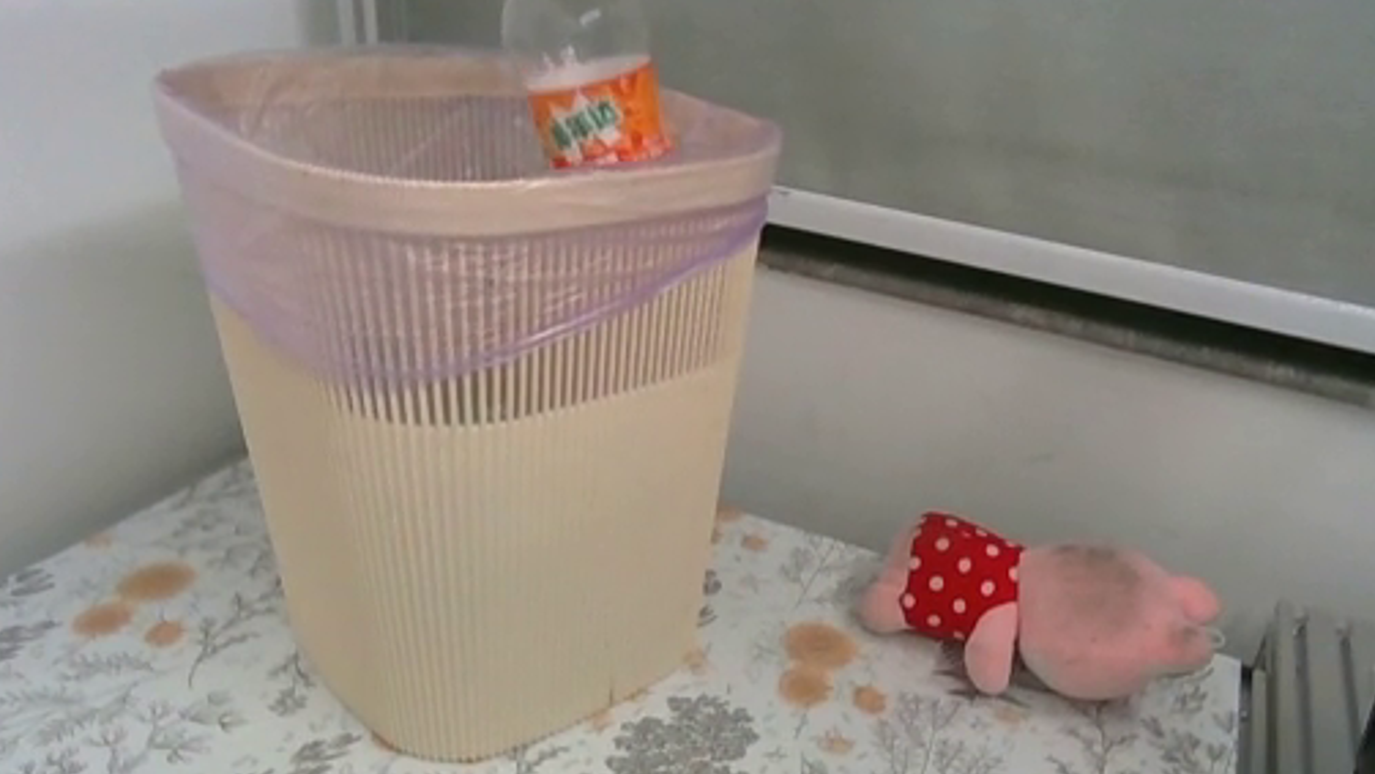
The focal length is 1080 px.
For a 0.4 metres opening, is the bin at (x=482, y=521) narrow enough? Reply YES or NO. -> YES.
From the image, estimate how long the bin at (x=482, y=521) really is. [m] Roughly is fine. -> 0.37 metres.
